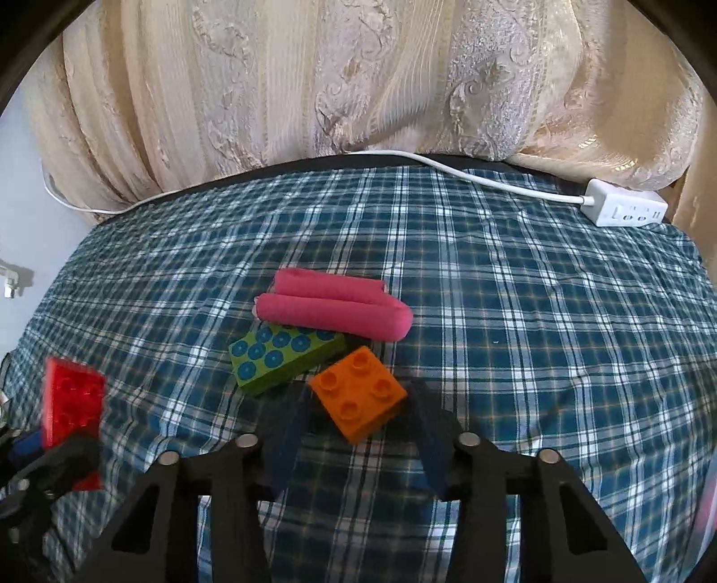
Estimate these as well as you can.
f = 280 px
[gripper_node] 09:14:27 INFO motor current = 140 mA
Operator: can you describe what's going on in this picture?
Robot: a black gripper is reaching over a surface covered in plaid cloth, with a toy brick between its fingers and a few colourful objects nearby. a pale patterned curtain hangs behind, and a white cable runs along the back edge.
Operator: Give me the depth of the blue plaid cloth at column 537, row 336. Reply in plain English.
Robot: 137 millimeters from the camera.
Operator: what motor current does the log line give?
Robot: 140 mA
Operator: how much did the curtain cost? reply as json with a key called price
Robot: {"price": "can't tell from the photo"}
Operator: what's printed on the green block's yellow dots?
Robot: the dots on the green block are blue, not yellow, and they look plain.
